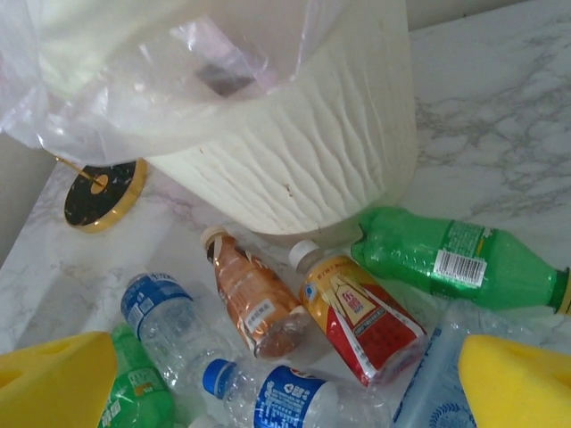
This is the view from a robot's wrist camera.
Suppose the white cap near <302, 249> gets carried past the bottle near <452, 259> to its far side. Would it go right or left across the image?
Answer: right
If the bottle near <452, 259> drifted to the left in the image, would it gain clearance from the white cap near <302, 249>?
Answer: no
